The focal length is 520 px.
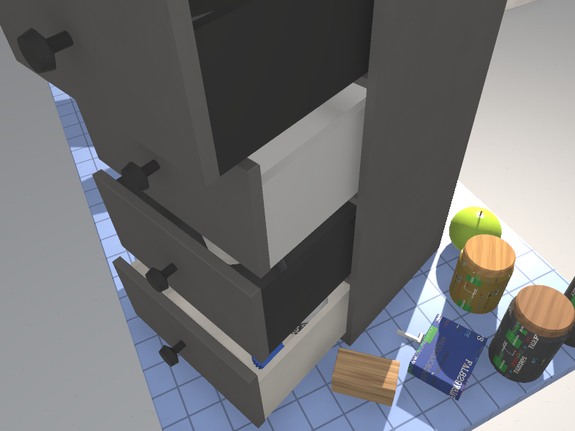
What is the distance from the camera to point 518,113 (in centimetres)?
250.3

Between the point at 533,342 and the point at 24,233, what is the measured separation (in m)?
2.01

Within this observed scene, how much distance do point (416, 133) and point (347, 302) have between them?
0.24 m

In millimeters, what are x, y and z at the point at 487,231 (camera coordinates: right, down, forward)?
(287, 23, 742)

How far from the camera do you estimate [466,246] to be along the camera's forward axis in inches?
26.66

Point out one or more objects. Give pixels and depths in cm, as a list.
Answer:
- block [365, 376]: 61.6 cm
- box [447, 356]: 64.8 cm
- jar [482, 274]: 65.7 cm

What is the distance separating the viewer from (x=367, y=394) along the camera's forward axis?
24.73 inches

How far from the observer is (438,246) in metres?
0.79

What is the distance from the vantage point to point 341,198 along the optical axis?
486 millimetres

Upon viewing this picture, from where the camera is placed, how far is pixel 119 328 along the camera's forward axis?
1762mm

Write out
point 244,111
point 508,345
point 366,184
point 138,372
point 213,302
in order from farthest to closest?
point 138,372 > point 508,345 > point 213,302 > point 366,184 > point 244,111

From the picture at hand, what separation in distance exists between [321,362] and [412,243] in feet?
0.65

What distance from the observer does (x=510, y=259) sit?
2.163ft

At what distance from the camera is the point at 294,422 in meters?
0.63

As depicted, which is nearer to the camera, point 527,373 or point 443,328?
point 527,373

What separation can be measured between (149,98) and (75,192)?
2.10 metres

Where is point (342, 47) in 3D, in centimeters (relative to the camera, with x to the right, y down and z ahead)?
(3.9, -11.9, 36.6)

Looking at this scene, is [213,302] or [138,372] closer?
[213,302]
